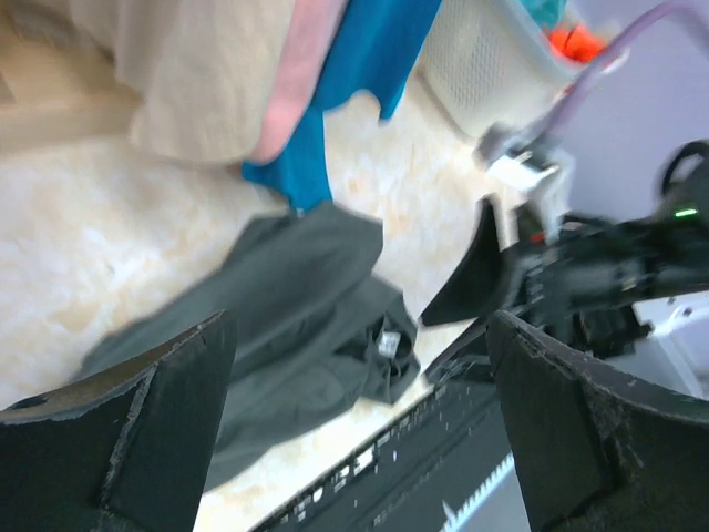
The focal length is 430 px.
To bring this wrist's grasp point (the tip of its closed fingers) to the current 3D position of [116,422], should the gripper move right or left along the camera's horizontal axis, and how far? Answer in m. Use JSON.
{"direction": "left", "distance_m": 0.045}

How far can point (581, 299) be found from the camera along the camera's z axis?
11.02 inches

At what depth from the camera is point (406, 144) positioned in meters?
0.66

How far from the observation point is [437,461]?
0.49 metres

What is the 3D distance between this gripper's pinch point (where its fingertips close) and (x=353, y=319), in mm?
285

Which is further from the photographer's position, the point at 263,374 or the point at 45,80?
the point at 45,80

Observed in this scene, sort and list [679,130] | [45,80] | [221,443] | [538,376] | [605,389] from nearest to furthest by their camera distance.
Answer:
[605,389]
[538,376]
[221,443]
[45,80]
[679,130]

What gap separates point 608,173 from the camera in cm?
79.8

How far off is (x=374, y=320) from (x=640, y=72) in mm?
638

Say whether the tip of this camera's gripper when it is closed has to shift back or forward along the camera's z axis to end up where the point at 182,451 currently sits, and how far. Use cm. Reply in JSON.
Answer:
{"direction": "back", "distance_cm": 4.4}

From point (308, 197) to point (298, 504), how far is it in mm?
336

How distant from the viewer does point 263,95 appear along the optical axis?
24.5cm

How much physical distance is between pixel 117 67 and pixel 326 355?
31.0 centimetres

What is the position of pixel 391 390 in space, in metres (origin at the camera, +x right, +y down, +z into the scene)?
(0.034, 0.134, 0.468)

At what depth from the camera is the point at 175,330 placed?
38.7 cm

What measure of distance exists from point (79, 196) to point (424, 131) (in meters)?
0.49

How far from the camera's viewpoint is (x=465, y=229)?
2.150 feet

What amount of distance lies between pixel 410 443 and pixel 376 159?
380mm

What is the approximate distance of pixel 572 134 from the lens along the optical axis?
81.4 cm

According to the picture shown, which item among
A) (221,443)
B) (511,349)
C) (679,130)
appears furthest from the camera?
(679,130)

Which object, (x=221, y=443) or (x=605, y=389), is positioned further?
(x=221, y=443)

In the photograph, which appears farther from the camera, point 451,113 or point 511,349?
point 451,113

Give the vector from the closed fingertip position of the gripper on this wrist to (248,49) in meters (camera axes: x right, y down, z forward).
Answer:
(-0.058, -0.130, 0.069)

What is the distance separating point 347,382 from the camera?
17.08 inches

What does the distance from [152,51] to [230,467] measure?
33.8 cm

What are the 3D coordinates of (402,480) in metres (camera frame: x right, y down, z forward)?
(0.046, 0.230, 0.464)

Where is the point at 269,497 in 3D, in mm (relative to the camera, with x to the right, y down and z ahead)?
(-84, 215, 401)
